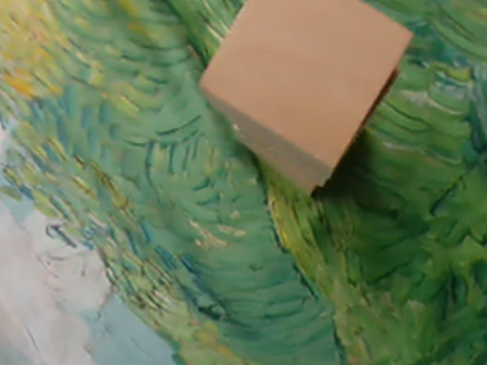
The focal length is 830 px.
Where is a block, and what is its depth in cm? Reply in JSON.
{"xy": [302, 70], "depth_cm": 31.0}
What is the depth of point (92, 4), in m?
0.539
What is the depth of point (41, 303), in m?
0.544
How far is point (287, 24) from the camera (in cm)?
31.0
